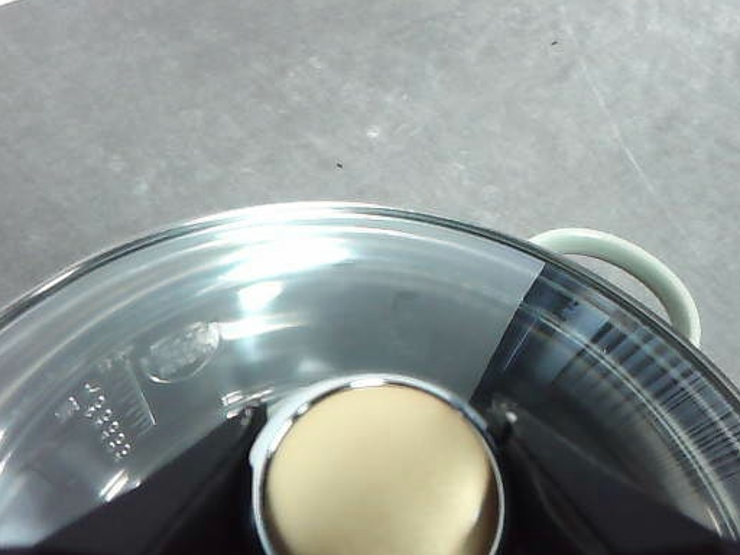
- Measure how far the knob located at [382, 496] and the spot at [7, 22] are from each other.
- 52.2 centimeters
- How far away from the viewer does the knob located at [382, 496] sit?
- 9.8 centimeters
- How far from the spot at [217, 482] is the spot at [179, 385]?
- 9.7 centimeters
